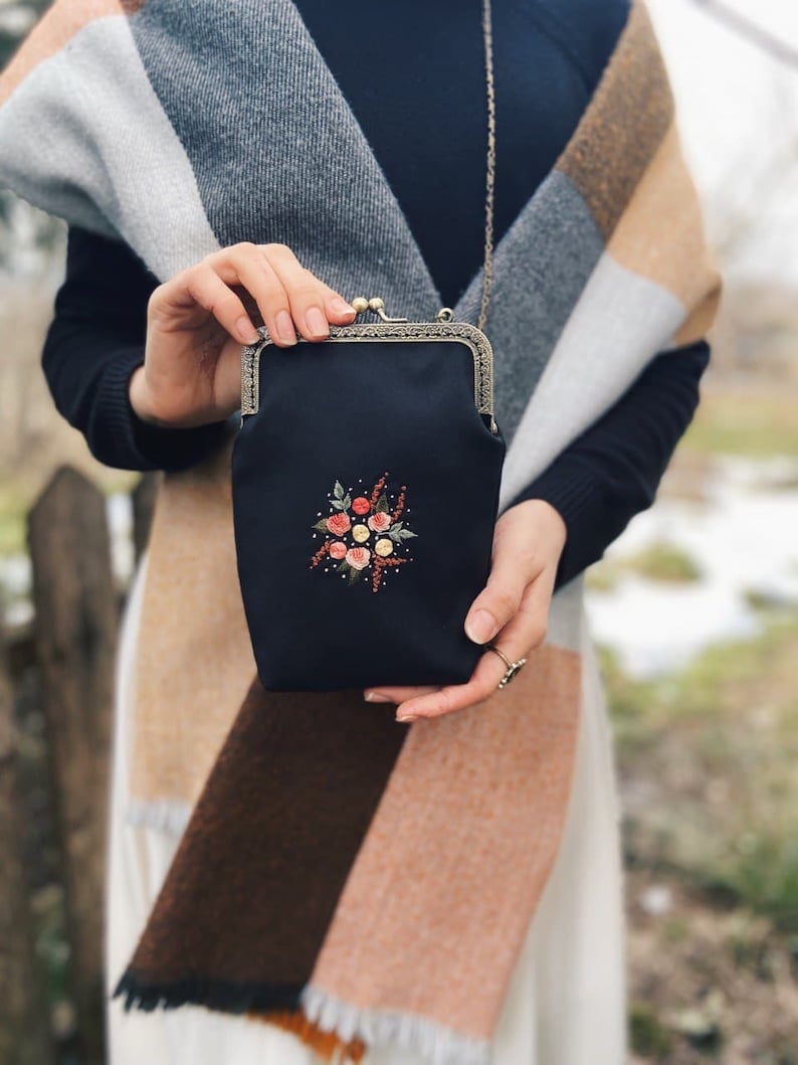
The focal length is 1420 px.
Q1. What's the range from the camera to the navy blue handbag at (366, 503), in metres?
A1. 0.777 m or so.

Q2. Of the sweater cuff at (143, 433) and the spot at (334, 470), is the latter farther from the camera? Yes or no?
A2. no

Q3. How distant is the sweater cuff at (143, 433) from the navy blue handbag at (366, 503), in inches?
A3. They're about 8.0 in apart.

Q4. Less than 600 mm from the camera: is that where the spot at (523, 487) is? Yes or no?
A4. no

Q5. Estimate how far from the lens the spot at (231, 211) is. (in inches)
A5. It's roughly 34.4 in from the lens.

